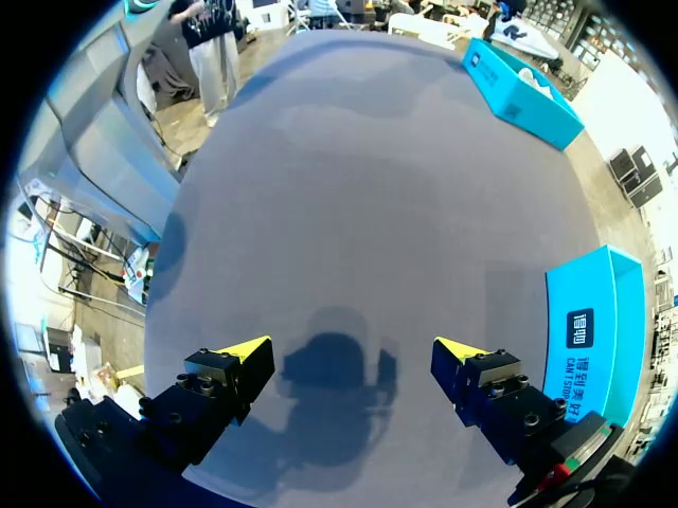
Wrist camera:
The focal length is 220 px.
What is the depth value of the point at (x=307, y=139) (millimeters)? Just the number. 323
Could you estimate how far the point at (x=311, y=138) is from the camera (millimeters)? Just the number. 324
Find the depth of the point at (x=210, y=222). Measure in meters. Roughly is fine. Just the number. 0.27
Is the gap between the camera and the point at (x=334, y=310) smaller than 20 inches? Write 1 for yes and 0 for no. 1
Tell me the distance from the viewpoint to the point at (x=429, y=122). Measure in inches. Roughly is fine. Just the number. 14
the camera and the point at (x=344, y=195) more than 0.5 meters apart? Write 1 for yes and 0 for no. 0
